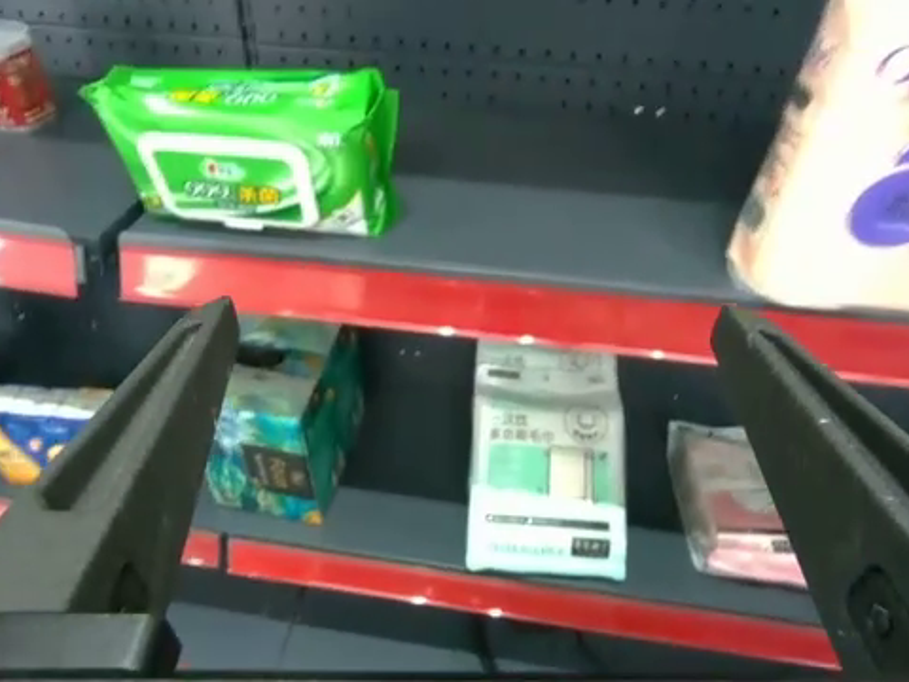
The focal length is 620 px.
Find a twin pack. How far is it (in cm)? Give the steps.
Position in the image: (544, 504)
Endpoints: (473, 457), (624, 464)
Size in pixels = √((624 - 473)² + (464 - 457)²) = 151 px
Real size ≈ 17.2 cm
Depth = focal length × real size / size in pixels = 620 × 17.2 / 151 = 70.6 cm
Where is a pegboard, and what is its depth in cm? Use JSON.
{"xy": [692, 59], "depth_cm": 59.9}
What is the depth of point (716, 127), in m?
0.622
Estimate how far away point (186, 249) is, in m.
0.454
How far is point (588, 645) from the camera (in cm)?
98.6
